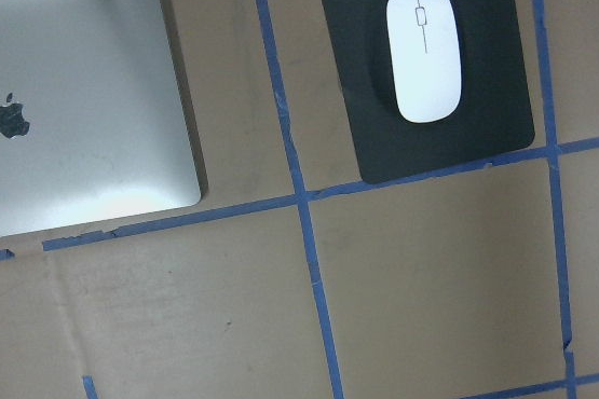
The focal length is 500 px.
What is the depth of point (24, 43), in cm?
43.4
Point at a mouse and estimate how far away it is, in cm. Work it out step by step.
Position in the image: (421, 23)
Edge pixels: (390, 58), (459, 49)
Size in pixels = sqrt((459 - 390)**2 + (58 - 49)**2) = 70 px
Actual size ~ 5.9 cm
Distance = focal length * actual size / size in pixels = 500 * 5.9 / 70 = 42.1 cm
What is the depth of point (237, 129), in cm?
45.7
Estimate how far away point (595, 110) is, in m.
0.459
